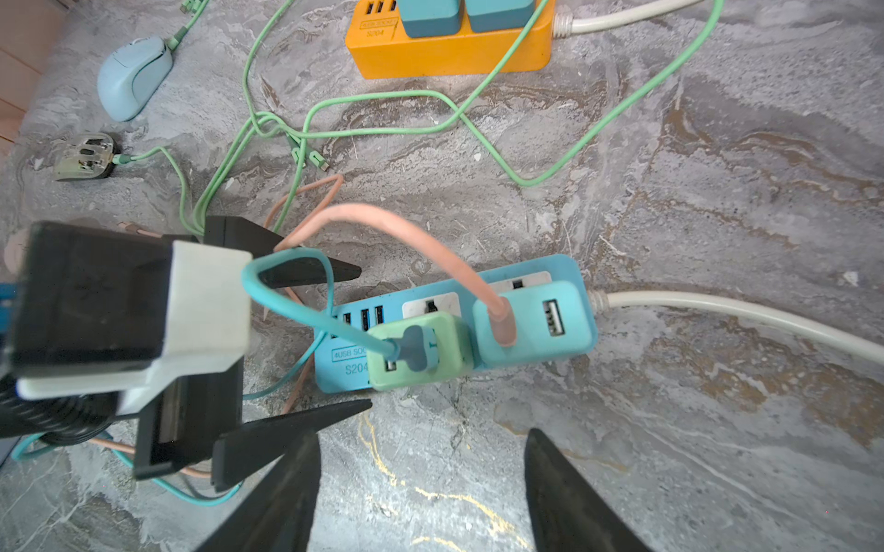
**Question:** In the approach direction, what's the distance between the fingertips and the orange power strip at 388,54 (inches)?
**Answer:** around 9.1 in

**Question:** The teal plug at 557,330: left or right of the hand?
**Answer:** right

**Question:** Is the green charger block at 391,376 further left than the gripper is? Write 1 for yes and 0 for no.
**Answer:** 1

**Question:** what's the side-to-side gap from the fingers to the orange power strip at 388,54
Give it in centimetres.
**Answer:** left by 3.1 cm

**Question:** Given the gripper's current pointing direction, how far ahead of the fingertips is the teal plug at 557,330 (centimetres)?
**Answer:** around 3.7 cm

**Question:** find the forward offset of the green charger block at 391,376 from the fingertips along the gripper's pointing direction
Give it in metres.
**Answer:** around 0.037 m

